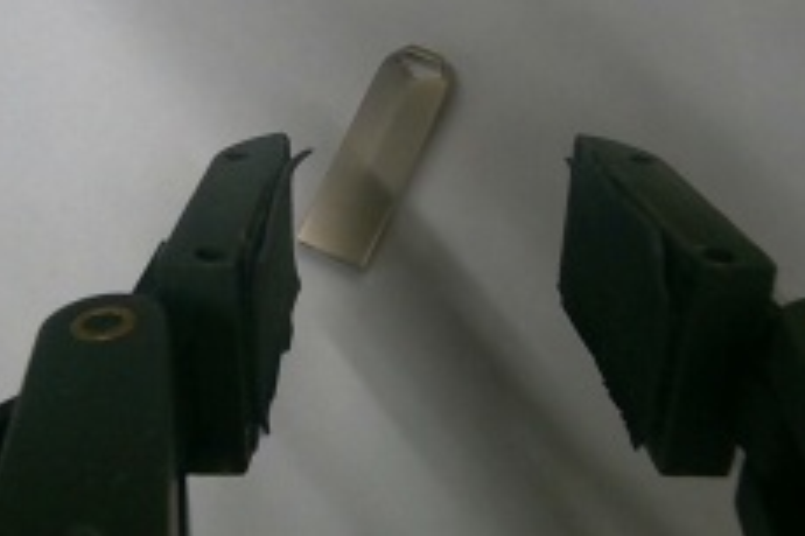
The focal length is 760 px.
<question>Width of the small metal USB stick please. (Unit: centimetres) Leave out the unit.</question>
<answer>1.4</answer>
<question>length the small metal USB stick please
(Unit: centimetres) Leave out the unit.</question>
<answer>3.9</answer>
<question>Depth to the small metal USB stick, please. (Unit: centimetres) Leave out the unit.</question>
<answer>12.6</answer>
